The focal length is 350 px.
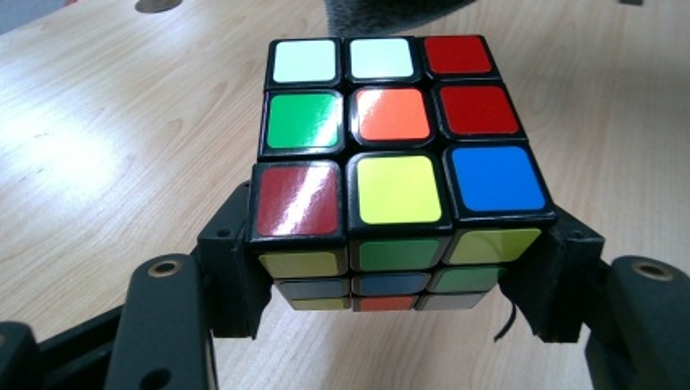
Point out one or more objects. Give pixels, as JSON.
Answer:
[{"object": "cube", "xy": [399, 153]}]

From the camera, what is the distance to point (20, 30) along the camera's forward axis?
342mm

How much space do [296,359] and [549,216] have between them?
0.415ft

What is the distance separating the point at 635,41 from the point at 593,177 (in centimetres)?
18.8

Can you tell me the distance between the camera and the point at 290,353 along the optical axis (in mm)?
155

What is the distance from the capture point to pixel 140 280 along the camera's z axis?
6.4 centimetres

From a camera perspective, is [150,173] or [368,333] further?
[150,173]

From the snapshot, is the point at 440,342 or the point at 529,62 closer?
the point at 440,342

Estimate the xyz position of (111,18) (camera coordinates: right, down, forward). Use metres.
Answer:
(-0.236, -0.179, 0.354)

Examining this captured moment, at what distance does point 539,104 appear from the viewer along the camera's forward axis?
257 mm

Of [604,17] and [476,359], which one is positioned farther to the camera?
[604,17]

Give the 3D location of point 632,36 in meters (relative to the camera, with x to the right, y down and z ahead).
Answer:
(0.257, -0.142, 0.313)

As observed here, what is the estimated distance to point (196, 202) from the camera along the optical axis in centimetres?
20.8

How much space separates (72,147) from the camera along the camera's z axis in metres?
0.239

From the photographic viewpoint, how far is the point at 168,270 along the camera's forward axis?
0.069 metres

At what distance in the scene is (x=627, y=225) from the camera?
0.192 meters

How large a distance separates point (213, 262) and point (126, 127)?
0.230 meters
